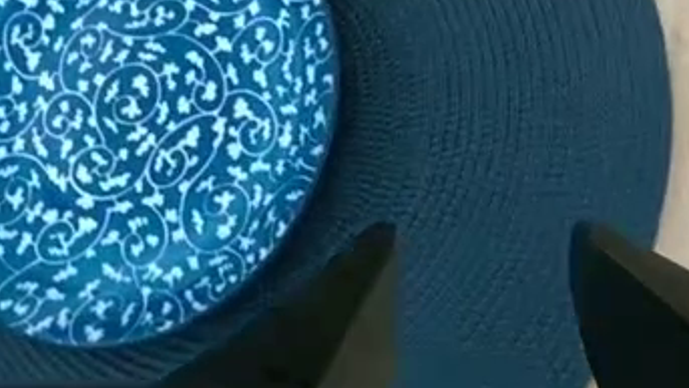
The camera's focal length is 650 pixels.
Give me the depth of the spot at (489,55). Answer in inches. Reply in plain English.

About 10.5 inches.

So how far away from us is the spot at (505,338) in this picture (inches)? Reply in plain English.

I'd estimate 9.8 inches.

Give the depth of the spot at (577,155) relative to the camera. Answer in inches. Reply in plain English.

9.8 inches from the camera.

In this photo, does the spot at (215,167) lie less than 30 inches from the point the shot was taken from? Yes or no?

Yes.

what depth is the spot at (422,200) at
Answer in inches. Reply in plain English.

The spot at (422,200) sits about 10.5 inches away.

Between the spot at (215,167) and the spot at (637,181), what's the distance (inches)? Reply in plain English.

Best guess: 7.0 inches.

